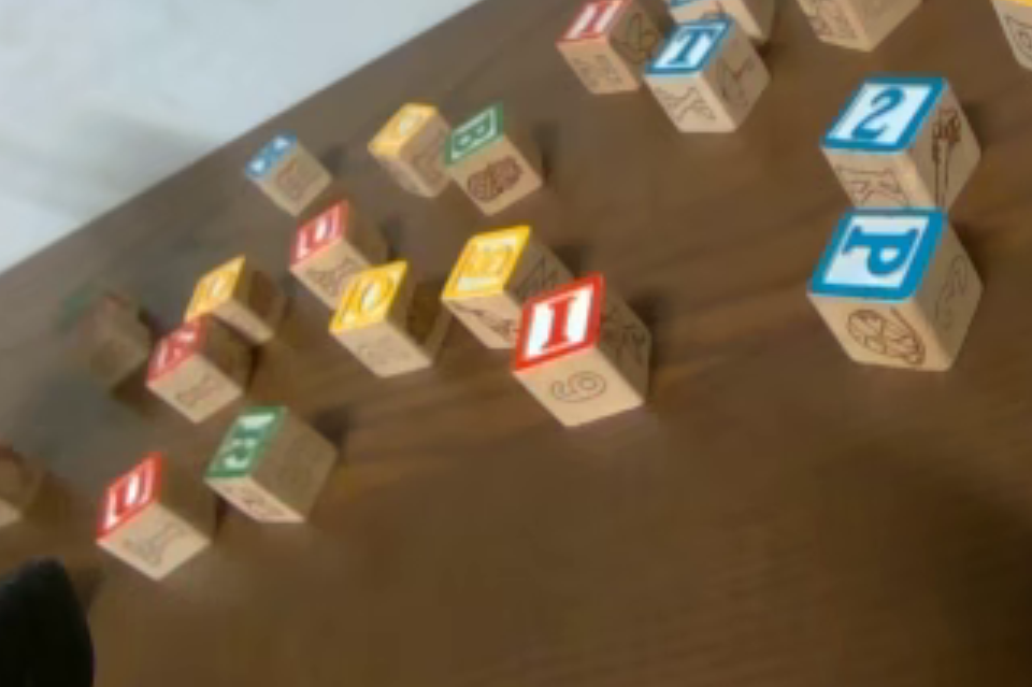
Query: the cube at (898, 278) how wide
Reply in plain English.
Result: It's about 4.4 centimetres across.
